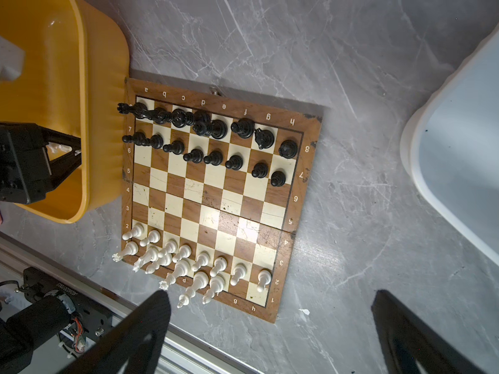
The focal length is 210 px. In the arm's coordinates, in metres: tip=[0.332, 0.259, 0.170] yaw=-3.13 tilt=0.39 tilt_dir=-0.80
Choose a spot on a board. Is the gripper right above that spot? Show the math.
Board: at (220, 211)
Where the gripper would land: (303, 206)
Gap right in the image ≈ -0.099 m
Gap up in the image ≈ -0.013 m
Image right, in the arm's axes = (cos(yaw), sin(yaw)) = (cos(-3.13), sin(-3.13)) = (-1.000, -0.012)
Image up, in the arm's axes = (-sin(yaw), cos(yaw)) = (0.012, -1.000)
Move = gap right × image right + gap up × image up = -0.099 × (-1.000, -0.012) + (-0.013) × (0.012, -1.000) = (0.099, 0.014) m
New position = tip + move = (0.332, 0.259) + (0.099, 0.014) = (0.431, 0.273) m
Distance to move = √(0.099² + 0.014²) = 0.100 m
Lined up (within 0.02 m)? 0.100 ≥ 0.02, so no
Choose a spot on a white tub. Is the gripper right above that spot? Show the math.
White tub: at (488, 143)
Where the gripper would land: (303, 206)
Gap right in the image ≈ 0.160 m
Gap up in the image ≈ 0.064 m
Image right, in the arm's axes = (cos(yaw), sin(yaw)) = (cos(-3.13), sin(-3.13)) = (-1.000, -0.012)
Image up, in the arm's axes = (-sin(yaw), cos(yaw)) = (0.012, -1.000)
Move = gap right × image right + gap up × image up = 0.160 × (-1.000, -0.012) + 0.064 × (0.012, -1.000) = (-0.159, -0.066) m
New position = tip + move = (0.332, 0.259) + (-0.159, -0.066) = (0.173, 0.193) m
Distance to move = √((-0.159)² + (-0.066)²) = 0.172 m
Lined up (within 0.02 m)? 0.172 ≥ 0.02, so no
